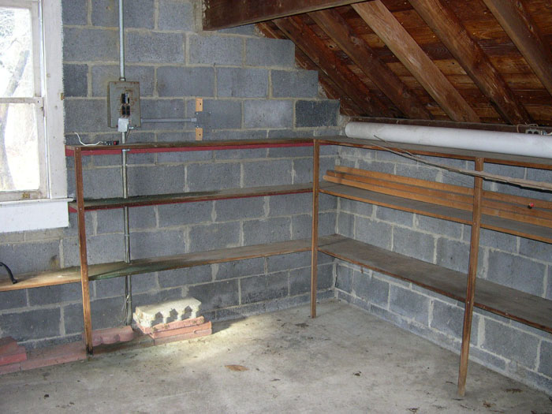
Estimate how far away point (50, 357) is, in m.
3.40
